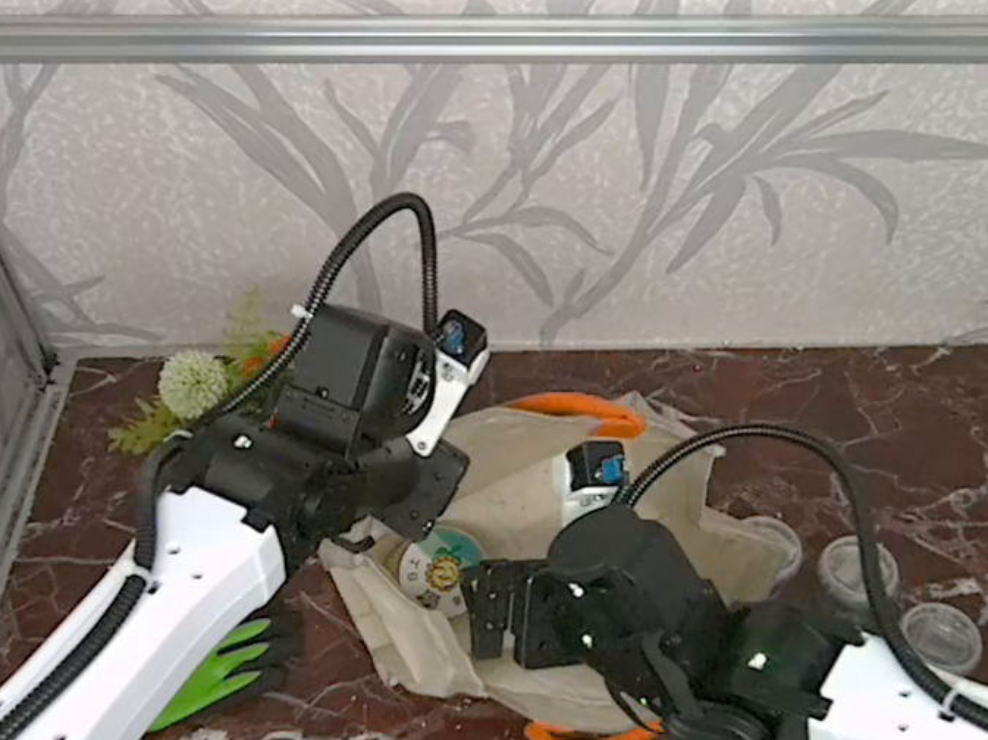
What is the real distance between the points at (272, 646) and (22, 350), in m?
0.510
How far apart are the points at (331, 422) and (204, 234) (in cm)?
62.7
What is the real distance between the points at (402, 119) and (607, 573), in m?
0.633
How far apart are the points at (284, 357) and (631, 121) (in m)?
0.568
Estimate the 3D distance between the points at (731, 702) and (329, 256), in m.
0.328
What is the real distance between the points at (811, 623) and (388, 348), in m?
0.277
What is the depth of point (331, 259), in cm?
61.4
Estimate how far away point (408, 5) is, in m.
0.957
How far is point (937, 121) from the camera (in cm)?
106.1
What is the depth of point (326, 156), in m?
1.074
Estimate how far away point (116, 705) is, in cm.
47.1
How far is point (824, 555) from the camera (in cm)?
99.1
